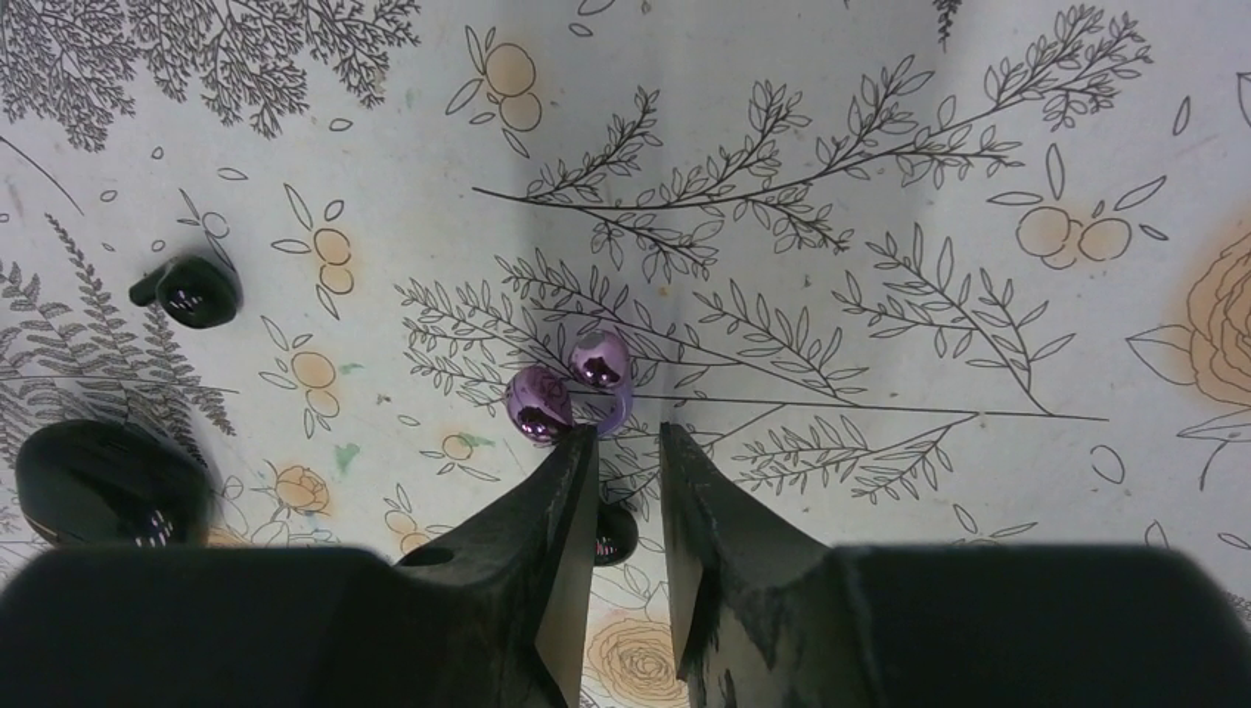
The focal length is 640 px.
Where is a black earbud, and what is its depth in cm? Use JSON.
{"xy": [189, 286], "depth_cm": 15.1}
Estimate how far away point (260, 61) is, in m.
0.133
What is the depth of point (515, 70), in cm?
12.4
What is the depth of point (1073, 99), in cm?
10.7
